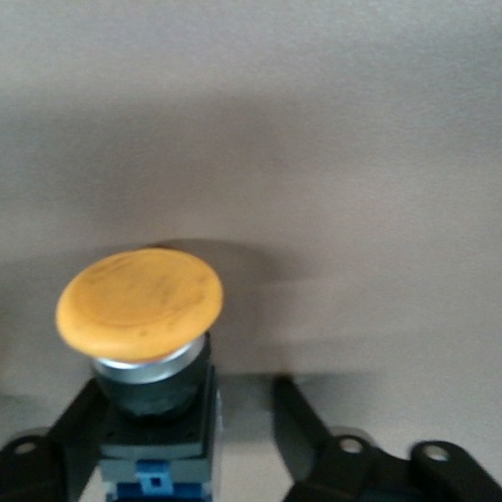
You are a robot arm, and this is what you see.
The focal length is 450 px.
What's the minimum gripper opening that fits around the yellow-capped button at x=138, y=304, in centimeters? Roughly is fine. 4 cm.
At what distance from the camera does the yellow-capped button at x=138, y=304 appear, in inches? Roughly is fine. 4 in.
